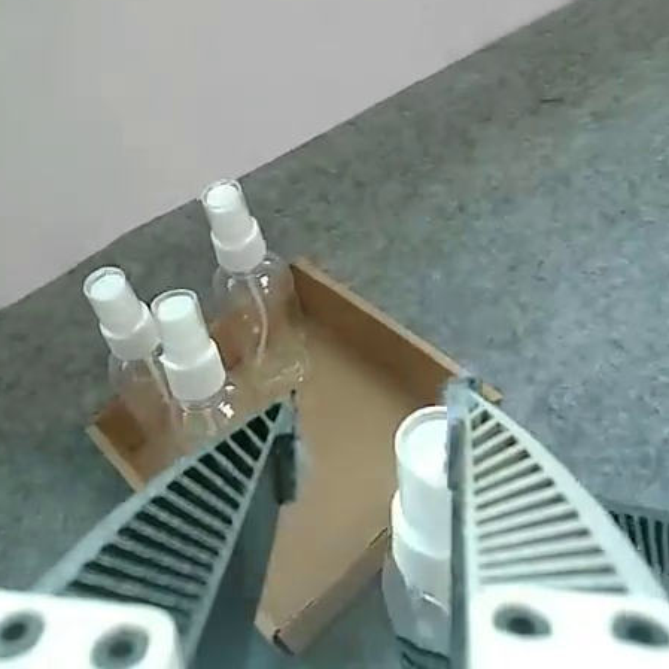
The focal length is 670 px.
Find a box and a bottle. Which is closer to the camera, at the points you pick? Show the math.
Box: pixel (377, 371), depth ≈ 39.1 cm
Bottle: pixel (254, 289), depth ≈ 33.1 cm
Compare the depths: 33.1 < 39.1
Closer: bottle
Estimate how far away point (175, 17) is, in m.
0.42
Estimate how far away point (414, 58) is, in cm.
54.9
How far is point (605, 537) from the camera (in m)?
0.09
